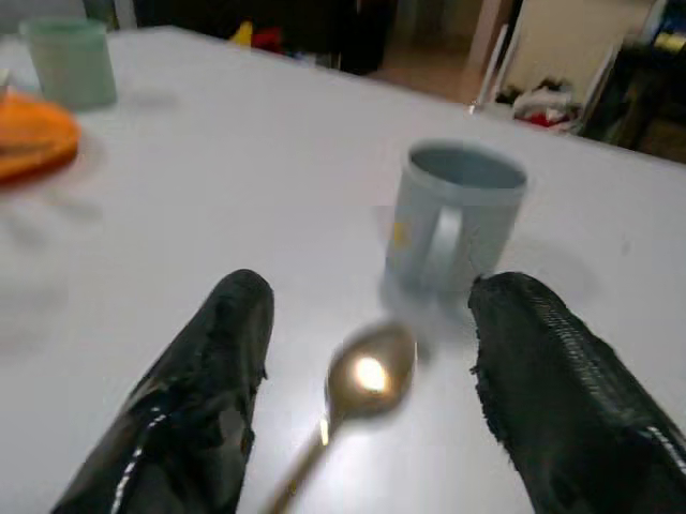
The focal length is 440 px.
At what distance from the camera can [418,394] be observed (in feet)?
0.747

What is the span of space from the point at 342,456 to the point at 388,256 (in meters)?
0.149

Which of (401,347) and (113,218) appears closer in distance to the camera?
(401,347)

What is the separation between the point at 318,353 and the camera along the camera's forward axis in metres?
0.242

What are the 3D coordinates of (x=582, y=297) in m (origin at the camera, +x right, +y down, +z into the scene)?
(0.173, 0.032, 0.312)

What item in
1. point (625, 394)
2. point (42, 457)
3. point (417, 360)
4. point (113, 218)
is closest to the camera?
point (625, 394)

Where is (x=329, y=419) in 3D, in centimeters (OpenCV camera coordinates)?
(-0.6, 8.1, 21.2)

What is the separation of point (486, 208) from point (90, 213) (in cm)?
29.0

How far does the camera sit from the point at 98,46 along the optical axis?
0.482 meters

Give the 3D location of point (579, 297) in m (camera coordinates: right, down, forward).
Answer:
(0.170, 0.032, 0.312)

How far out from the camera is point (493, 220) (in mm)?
252

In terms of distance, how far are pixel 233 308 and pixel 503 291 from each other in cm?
5.2

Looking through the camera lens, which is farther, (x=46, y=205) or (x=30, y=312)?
(x=46, y=205)

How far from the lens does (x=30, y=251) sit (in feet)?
0.964

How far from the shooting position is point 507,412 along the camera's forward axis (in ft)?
0.259

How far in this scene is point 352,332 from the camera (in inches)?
10.18

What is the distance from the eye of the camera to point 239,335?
0.076 m

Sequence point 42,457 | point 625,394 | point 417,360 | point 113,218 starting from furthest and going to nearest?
point 113,218 → point 417,360 → point 42,457 → point 625,394

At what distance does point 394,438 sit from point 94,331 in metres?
0.173

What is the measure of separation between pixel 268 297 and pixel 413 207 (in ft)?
0.595

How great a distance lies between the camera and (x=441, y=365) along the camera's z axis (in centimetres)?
24.5

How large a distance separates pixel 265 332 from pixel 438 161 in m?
0.244

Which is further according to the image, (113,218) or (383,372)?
(113,218)
